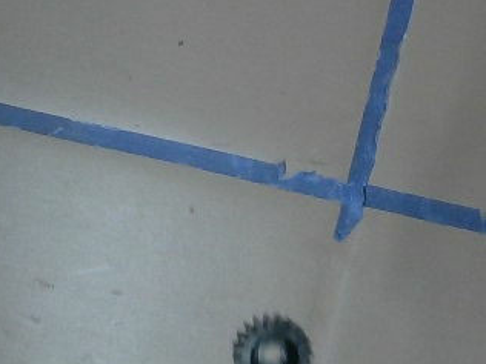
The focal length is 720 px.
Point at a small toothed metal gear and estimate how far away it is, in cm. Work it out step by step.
Pixel: (274, 355)
Opposite edges: (234, 354), (311, 354)
Size in pixels = 311 − 234 = 77 px
Actual size ≈ 3.5 cm
Distance from the camera = focal length × actual size ÷ size in pixels = 720 × 3.5 ÷ 77 = 32.7 cm
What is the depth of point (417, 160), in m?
0.319
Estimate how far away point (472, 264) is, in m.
0.317
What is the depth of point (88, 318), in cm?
33.5
